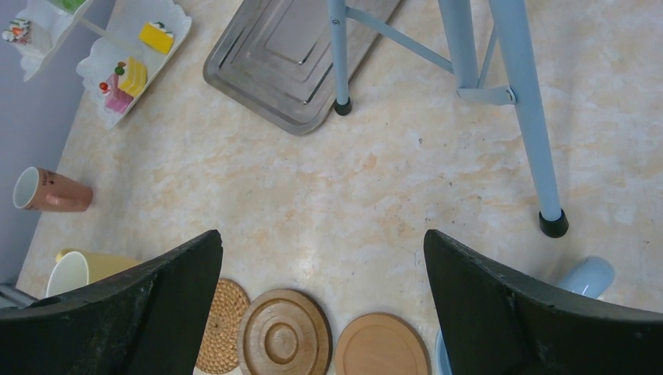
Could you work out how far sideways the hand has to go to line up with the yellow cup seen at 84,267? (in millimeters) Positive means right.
-299
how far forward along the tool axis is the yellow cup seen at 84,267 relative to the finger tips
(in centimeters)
11.2
